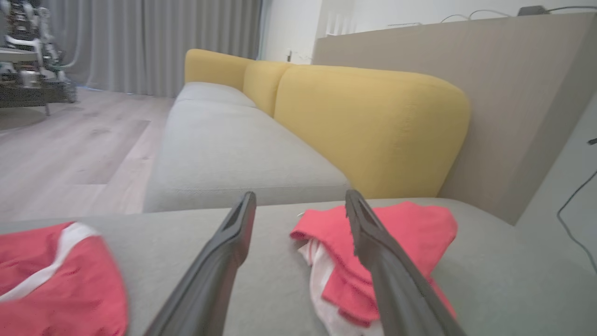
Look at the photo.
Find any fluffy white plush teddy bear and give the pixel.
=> This photo doesn't show any fluffy white plush teddy bear.
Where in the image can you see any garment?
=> x=414, y=224
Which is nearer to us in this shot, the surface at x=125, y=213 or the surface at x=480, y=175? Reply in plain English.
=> The surface at x=480, y=175 is in front.
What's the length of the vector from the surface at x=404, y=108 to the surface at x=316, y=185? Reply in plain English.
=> About 0.315 m apart.
